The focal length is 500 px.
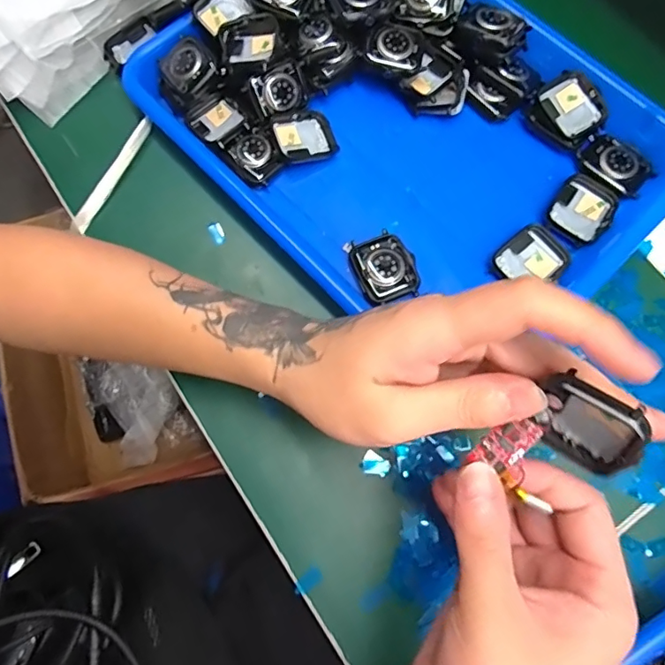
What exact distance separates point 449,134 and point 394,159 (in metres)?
0.043

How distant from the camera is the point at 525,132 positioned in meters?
0.356

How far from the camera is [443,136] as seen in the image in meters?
0.356

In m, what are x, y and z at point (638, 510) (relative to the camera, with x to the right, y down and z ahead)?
(0.175, 0.102, 0.311)

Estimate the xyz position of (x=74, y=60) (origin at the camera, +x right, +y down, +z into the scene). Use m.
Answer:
(-0.192, -0.203, 0.350)

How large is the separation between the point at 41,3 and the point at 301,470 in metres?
0.348

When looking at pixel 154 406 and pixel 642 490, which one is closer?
pixel 642 490

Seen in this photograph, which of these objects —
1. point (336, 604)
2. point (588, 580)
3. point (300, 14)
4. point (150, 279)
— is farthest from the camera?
point (300, 14)

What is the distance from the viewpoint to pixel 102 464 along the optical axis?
3.173ft

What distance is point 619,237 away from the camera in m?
0.324

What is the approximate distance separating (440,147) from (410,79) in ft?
0.171

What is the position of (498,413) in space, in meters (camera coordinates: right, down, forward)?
(0.064, 0.031, 0.202)

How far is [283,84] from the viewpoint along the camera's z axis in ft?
1.101

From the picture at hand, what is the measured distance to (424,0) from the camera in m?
0.338

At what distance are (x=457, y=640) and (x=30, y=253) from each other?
28.2 cm

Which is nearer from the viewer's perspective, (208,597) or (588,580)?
(588,580)

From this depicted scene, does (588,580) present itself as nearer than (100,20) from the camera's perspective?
Yes

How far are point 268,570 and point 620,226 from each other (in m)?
0.381

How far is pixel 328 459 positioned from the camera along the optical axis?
310mm

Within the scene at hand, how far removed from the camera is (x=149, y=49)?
0.339 meters

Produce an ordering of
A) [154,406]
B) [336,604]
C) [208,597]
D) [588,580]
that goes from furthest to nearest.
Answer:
[154,406] → [208,597] → [336,604] → [588,580]

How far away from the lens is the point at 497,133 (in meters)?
0.357

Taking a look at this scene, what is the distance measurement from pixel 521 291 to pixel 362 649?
0.221 m
